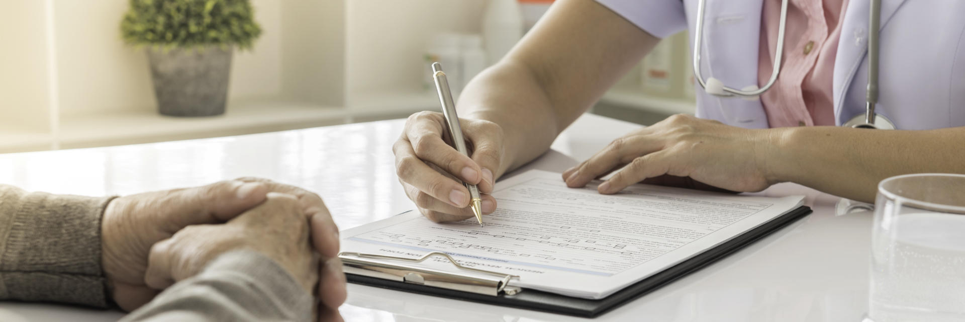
From the viewpoint of this photo, the gray plant pot is 177.3 cm away.
From the viewpoint of this photo, the clipboard metal clip seen at (x=429, y=274) is 79.7 cm away.
From the viewpoint of this photo, the silver pen is 92.4 cm away.
From the viewpoint of this photo, the black clipboard is 77.6 cm away.
From the viewpoint of this photo, point (x=96, y=99) is 180.5 cm away.
From the viewpoint of this photo, point (x=597, y=71) is 117.6 cm away.
